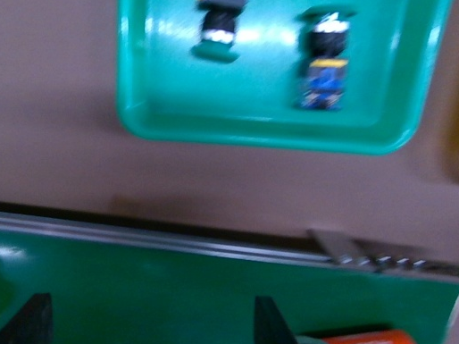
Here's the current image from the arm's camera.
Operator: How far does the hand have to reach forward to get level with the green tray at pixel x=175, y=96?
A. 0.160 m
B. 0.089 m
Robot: A
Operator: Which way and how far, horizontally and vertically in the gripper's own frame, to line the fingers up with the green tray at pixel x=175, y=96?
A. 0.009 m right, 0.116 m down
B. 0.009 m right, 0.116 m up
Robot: B
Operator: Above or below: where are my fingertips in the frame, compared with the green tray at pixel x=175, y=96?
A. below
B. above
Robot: A
